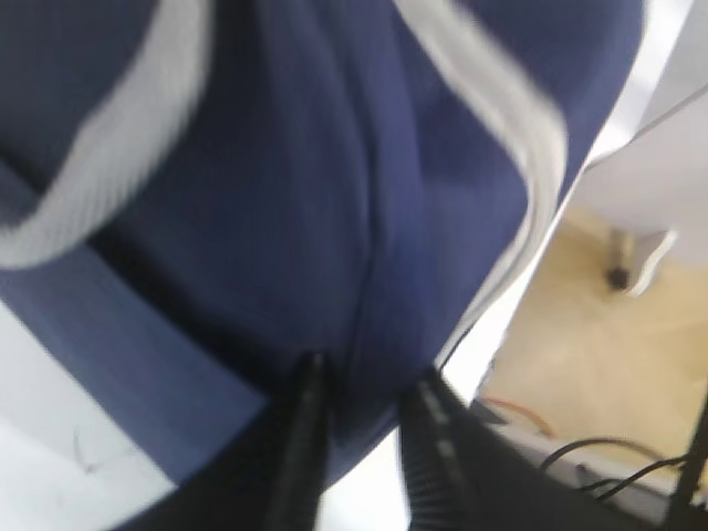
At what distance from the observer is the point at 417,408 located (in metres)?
0.095

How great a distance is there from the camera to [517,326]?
1268mm

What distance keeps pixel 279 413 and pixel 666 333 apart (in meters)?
1.569

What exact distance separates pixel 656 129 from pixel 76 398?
98.8 cm

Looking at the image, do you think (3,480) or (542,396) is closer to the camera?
(3,480)

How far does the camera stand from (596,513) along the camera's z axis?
0.209 feet

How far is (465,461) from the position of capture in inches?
2.99

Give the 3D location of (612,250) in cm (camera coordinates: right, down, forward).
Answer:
(66.6, 0.8, 141.3)

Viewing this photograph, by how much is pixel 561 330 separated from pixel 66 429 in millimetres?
1229

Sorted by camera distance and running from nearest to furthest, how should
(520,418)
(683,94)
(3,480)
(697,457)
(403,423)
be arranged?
(403,423) < (3,480) < (697,457) < (683,94) < (520,418)

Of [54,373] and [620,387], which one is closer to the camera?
[54,373]

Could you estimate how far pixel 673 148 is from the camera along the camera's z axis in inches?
38.42

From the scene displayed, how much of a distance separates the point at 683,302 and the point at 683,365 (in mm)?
171

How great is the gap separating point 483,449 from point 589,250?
146.5cm

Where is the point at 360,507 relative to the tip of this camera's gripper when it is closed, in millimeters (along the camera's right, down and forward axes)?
(1, 104, 173)

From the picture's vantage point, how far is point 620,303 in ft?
4.581

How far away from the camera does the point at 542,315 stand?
130.4cm

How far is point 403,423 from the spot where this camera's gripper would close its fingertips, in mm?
13

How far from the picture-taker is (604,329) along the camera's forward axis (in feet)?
4.441

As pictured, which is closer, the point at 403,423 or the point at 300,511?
the point at 300,511

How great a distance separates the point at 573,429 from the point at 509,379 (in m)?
0.189

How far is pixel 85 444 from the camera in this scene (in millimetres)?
260

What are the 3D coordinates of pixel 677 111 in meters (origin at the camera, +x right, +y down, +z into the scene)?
(0.530, -0.223, 0.899)

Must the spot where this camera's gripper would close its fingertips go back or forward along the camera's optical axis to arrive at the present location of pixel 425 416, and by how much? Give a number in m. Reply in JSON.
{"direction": "back", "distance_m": 0.030}

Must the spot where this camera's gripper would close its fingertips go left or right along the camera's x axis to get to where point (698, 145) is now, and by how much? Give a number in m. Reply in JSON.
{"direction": "right", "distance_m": 0.592}

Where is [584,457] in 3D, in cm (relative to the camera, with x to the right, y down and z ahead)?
(30.0, 27.3, 71.5)

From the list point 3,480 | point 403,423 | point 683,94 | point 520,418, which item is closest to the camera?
point 403,423
